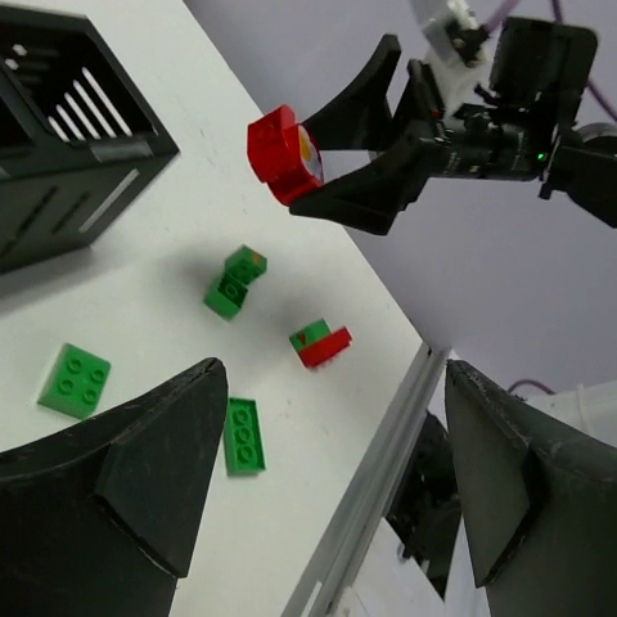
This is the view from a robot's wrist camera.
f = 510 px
**Question:** If a wiper moved rightward across the whole photo, which would it pass later, the red lego at (282,153) or the small green lego at (80,373)?
**Answer:** The red lego

**Question:** Viewed upside down, would the small green lego at (80,373) look higher in the photo than the red lego at (282,153)?
**Answer:** Yes

**Question:** To pan the camera from the small green lego at (80,373) toward the red lego at (282,153), which way should it turn, right or left?
**Answer:** Right

**Question:** If you rotated this photo by 180 degrees, would the red lego at (282,153) be the lower of the two, compared with the small green lego at (80,373)?
**Answer:** Yes

